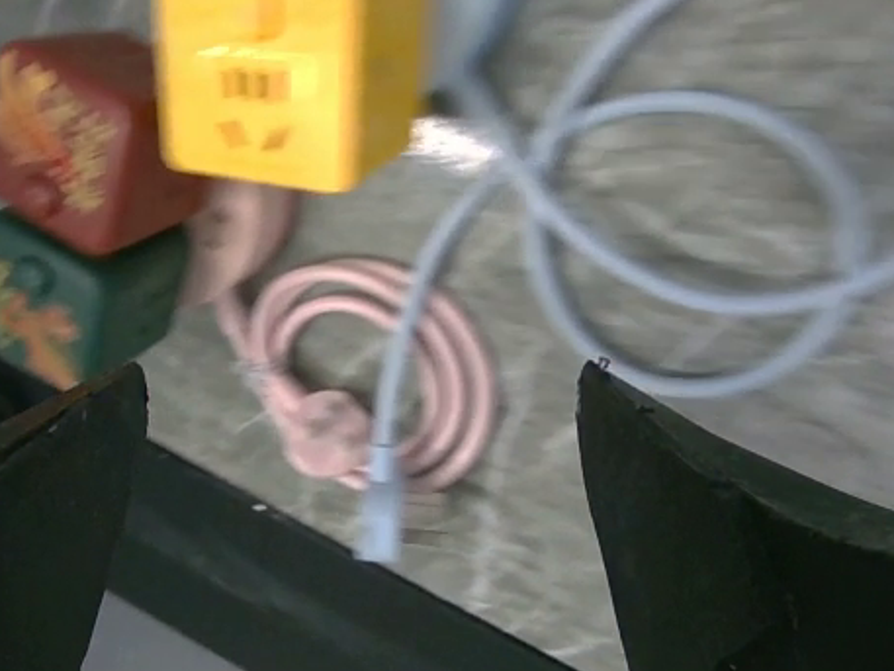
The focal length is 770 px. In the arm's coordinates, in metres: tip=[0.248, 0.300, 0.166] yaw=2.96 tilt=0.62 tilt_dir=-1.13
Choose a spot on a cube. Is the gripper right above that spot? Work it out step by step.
Cube: pixel (294, 59)
Going straight down, the gripper lands at: (524, 206)
Error right in the image ≈ -0.046 m
Error up in the image ≈ 0.053 m
Image right, in the arm's axes = (cos(yaw), sin(yaw)) = (cos(2.96), sin(2.96)) = (-0.984, 0.181)
Image up, in the arm's axes = (-sin(yaw), cos(yaw)) = (-0.181, -0.984)
Move = error right · image right + error up · image up = -0.046 · (-0.984, 0.181) + 0.053 · (-0.181, -0.984) = (0.036, -0.060) m
Goal = tip + move = (0.248, 0.300) + (0.036, -0.060) = (0.284, 0.240) m
Distance to move = √(0.036² + (-0.060)²) = 0.070 m
Lined up (within 0.02 m)? 0.070 ≥ 0.02, so no
